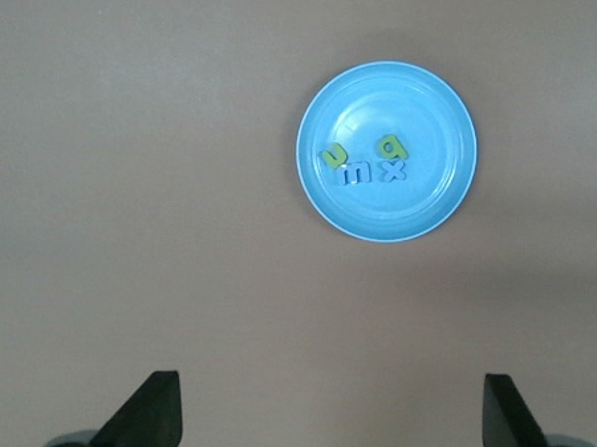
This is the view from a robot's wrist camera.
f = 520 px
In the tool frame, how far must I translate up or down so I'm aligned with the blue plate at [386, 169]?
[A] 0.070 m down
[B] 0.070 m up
B
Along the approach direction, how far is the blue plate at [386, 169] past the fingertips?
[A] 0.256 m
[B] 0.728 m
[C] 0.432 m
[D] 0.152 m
C
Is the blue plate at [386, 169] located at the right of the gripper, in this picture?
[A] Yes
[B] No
A
